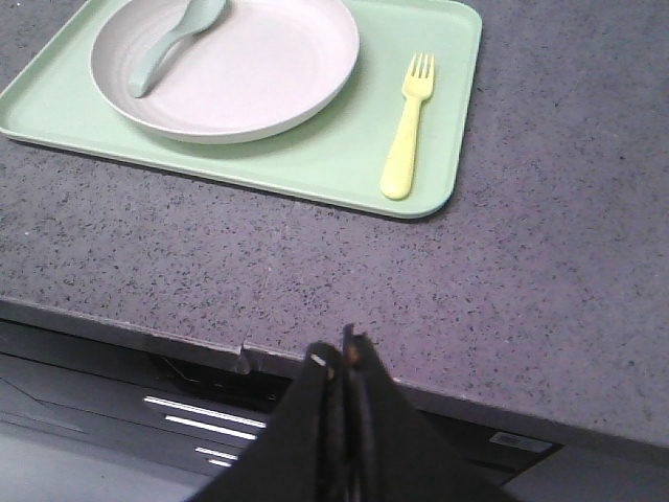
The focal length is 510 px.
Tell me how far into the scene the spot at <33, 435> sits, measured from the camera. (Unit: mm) ~1079 millimeters
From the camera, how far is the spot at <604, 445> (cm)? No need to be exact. ~30 centimeters
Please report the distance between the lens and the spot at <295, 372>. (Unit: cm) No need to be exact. ~33 centimeters
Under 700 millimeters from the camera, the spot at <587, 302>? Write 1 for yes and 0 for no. 1
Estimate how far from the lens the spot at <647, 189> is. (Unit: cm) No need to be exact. ~38 centimeters
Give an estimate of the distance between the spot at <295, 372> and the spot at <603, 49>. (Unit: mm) ~403 millimeters
